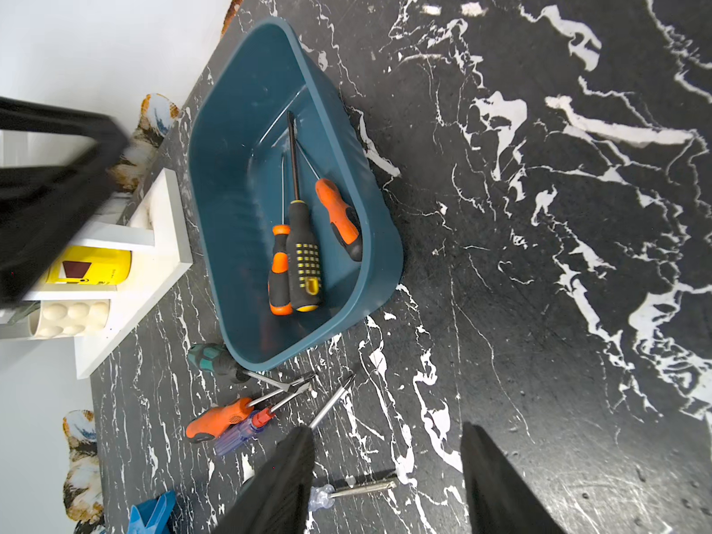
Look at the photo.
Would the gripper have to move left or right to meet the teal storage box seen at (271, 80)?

left

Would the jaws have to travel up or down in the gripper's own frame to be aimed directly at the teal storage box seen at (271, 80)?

up

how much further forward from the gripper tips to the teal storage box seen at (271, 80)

about 0.272 m

